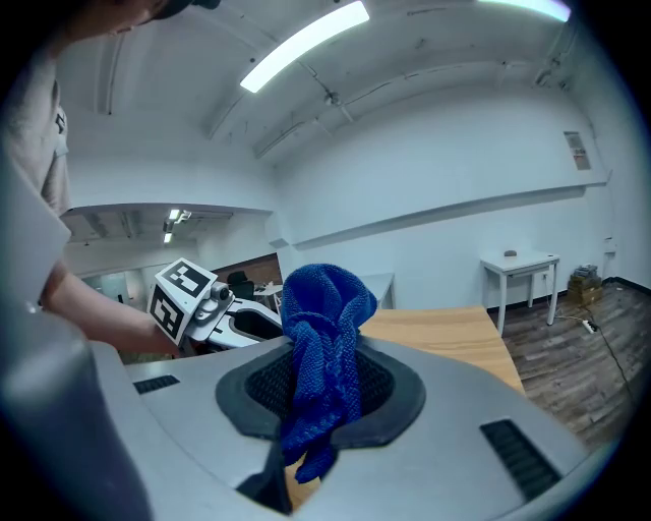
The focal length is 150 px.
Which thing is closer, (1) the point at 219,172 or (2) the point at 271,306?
(1) the point at 219,172

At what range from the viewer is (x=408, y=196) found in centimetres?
179.6

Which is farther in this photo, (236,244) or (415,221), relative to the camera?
(236,244)

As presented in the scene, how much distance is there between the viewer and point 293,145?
7.772 ft

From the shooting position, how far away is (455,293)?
1719mm

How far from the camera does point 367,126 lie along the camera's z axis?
1.850 metres

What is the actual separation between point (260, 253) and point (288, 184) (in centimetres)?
171.6

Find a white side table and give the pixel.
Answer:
(520, 268)

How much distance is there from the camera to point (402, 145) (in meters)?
1.683

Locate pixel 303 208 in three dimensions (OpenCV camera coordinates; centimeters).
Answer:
(-36.2, -89.1, 263.9)

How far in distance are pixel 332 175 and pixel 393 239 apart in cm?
136.6

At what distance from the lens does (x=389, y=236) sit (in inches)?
82.16

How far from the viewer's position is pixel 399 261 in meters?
2.064

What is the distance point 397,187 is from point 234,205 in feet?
7.726

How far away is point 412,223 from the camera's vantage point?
6.220 feet

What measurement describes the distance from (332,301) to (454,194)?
7.456 feet

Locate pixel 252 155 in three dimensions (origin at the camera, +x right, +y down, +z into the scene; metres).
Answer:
(-1.318, -1.910, 2.395)
